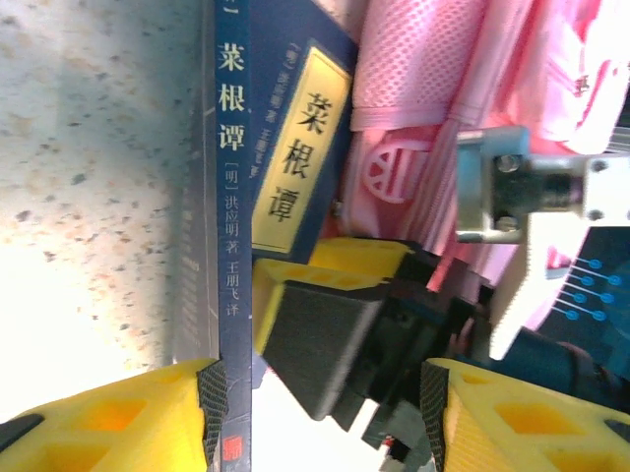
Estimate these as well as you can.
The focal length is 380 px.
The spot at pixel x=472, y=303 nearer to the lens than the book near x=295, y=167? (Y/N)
Y
